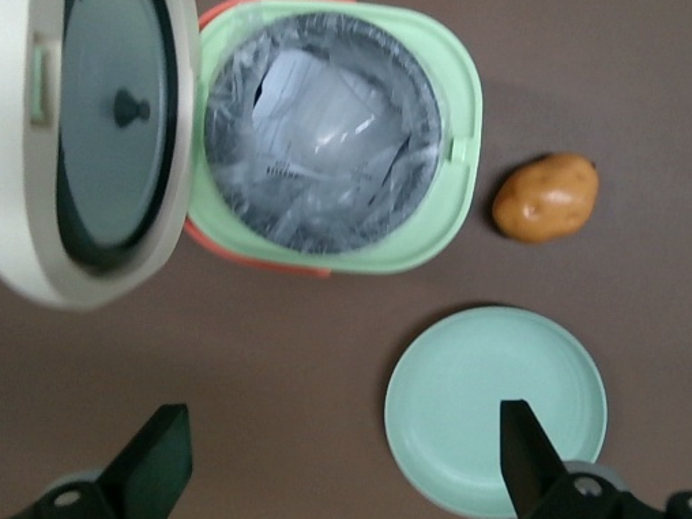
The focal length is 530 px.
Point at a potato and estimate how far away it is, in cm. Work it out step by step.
Location: (545, 200)
Endpoints: (494, 221), (598, 179)
Size in pixels = √((598 - 494)² + (221 - 179)²) = 112 px
Real size ≈ 9.0 cm
Depth = focal length × real size / size in pixels = 530 × 9.0 / 112 = 42.6 cm
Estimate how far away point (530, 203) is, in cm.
42.4
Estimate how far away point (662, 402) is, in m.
0.48
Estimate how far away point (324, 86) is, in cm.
29.8
